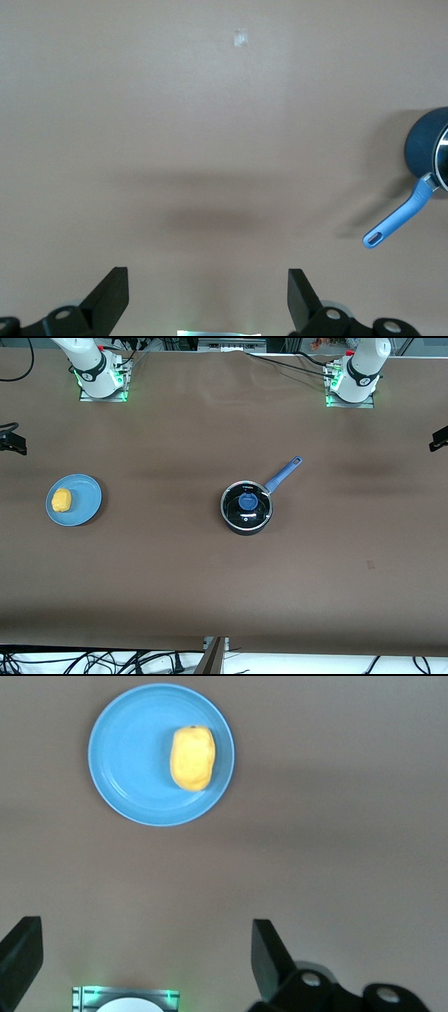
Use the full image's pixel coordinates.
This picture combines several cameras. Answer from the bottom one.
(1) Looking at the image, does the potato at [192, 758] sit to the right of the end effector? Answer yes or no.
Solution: yes
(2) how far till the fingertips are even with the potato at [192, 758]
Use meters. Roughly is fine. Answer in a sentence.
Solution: Projected onto the approach axis, the distance from the fingertips to the potato at [192, 758] comes to 0.31m.
